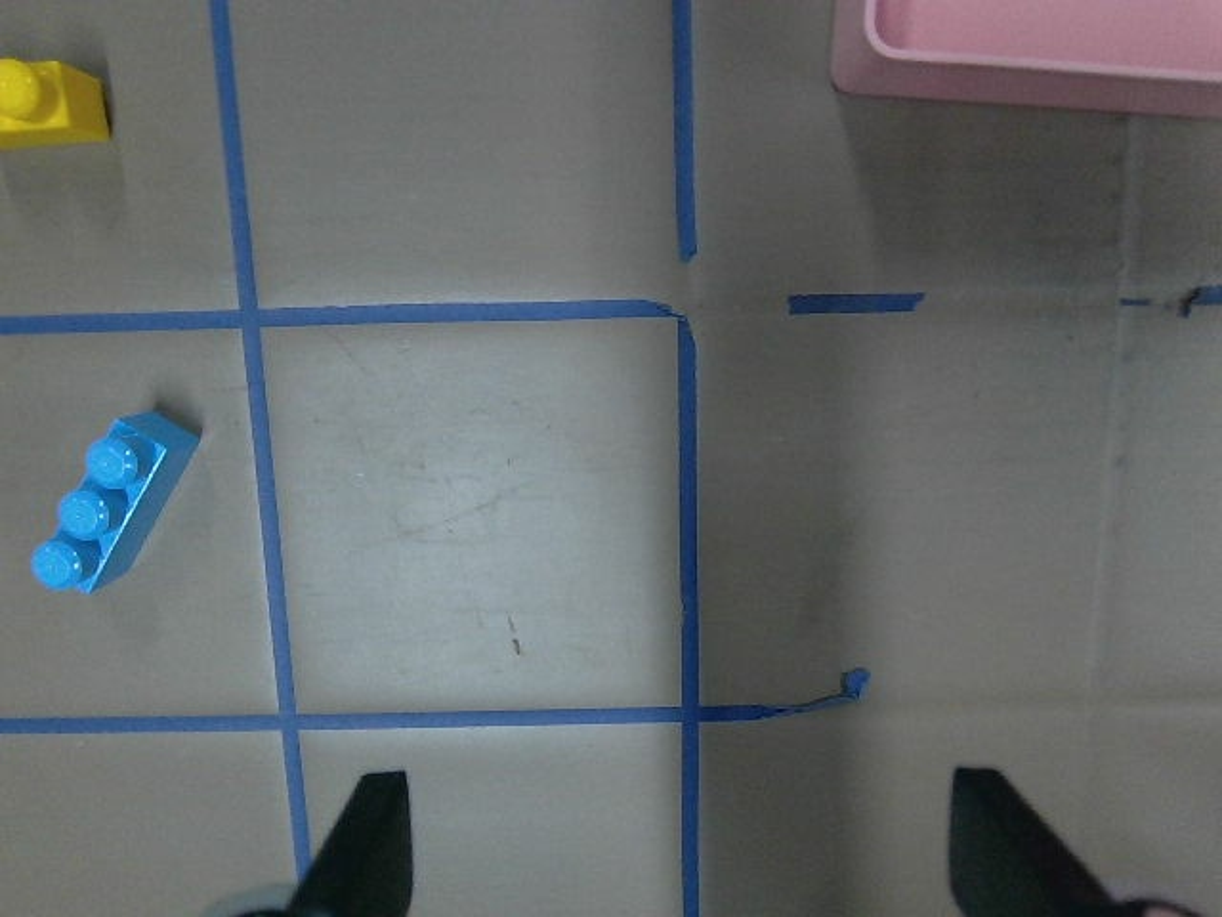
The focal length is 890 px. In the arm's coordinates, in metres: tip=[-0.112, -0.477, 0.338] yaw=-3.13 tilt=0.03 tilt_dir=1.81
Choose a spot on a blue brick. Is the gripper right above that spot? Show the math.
Blue brick: at (134, 467)
Going straight down, the gripper lands at: (637, 475)
Error right in the picture ≈ -0.258 m
Error up in the picture ≈ 0.018 m
Picture right, in the arm's axes = (cos(yaw), sin(yaw)) = (cos(-3.13), sin(-3.13)) = (-1.000, -0.012)
Picture up, in the arm's axes = (-sin(yaw), cos(yaw)) = (0.012, -1.000)
Move = error right × picture right + error up × picture up = -0.258 × (-1.000, -0.012) + 0.018 × (0.012, -1.000) = (0.258, -0.015) m
Target = tip + move = (-0.112, -0.477) + (0.258, -0.015) = (0.146, -0.492) m
Distance to move = √(0.258² + (-0.015)²) = 0.258 m
Lined up (within 0.02 m)? 0.258 ≥ 0.02, so no
